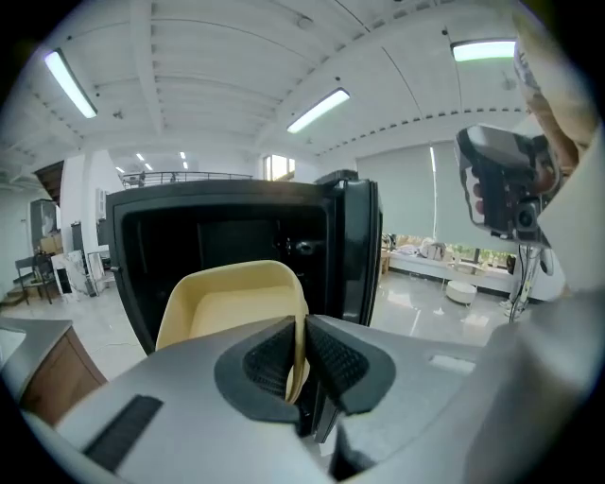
the spot at pixel (x=302, y=135) camera range - 2.9m
the spot at pixel (x=375, y=148)–the spot at pixel (x=379, y=160) distance - 0.3m
which farther the spot at pixel (x=352, y=127) vs the spot at pixel (x=338, y=239) - The spot at pixel (x=352, y=127)
sensor-to-spot at pixel (x=398, y=176) distance - 2.5m
